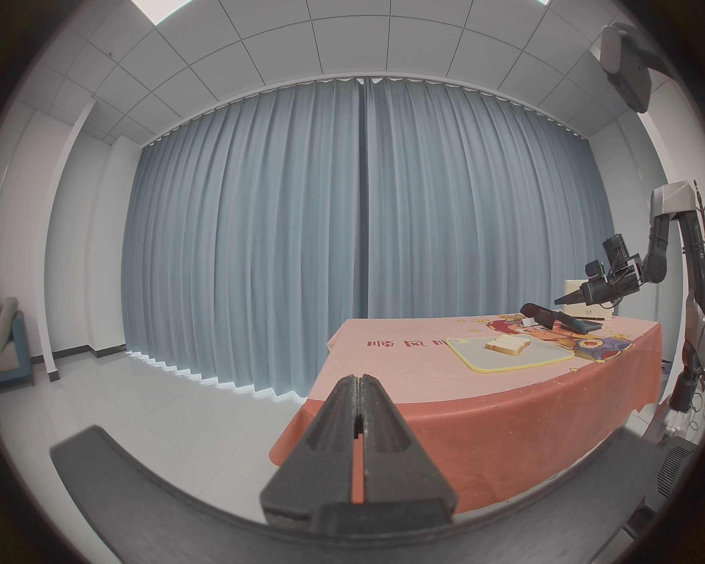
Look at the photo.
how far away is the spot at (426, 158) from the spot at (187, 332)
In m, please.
It comes to 2.52 m.
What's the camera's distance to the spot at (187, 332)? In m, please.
Maybe 1.38 m.
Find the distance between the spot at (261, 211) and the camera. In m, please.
1.34 m from the camera.
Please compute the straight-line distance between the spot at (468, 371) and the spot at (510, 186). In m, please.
~1.71 m
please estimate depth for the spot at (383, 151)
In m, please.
Its depth is about 1.26 m.
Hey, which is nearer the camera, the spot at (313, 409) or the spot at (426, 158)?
The spot at (313, 409), it seems.
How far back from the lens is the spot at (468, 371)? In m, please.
It's about 0.28 m away.
